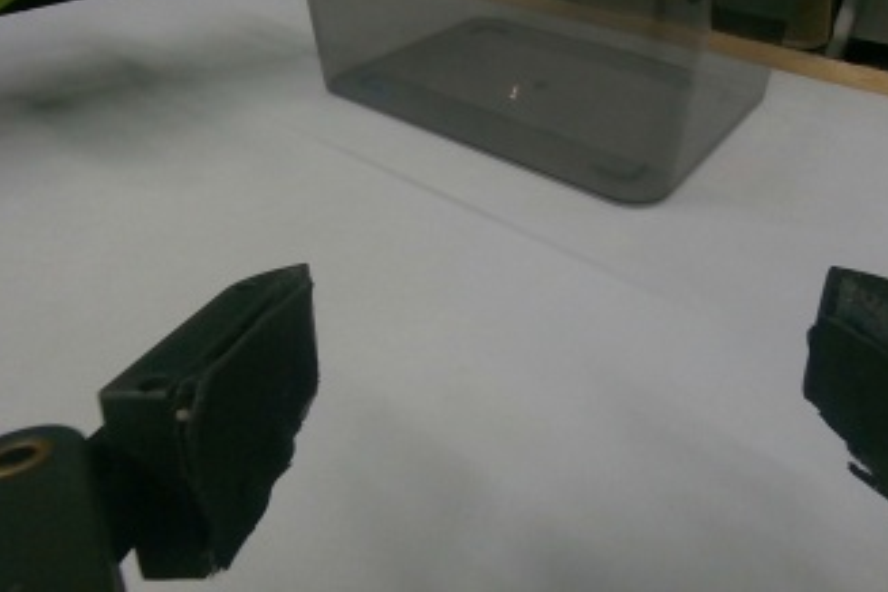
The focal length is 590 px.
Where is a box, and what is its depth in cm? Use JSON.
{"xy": [525, 47], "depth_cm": 25.0}
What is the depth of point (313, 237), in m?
0.250
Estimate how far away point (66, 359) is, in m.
0.201
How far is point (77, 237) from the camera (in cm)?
25.1
